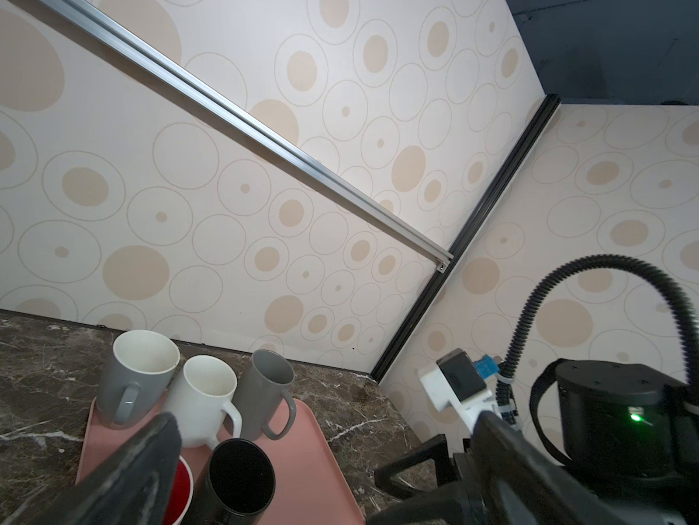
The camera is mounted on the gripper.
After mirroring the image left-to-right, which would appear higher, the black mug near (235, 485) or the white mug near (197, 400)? The white mug
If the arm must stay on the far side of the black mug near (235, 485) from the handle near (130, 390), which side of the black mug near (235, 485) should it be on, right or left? Right
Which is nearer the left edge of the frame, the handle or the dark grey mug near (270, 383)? The handle
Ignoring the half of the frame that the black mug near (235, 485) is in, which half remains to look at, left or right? Right
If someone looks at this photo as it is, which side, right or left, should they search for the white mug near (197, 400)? Left
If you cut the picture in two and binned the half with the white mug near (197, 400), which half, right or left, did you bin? Left
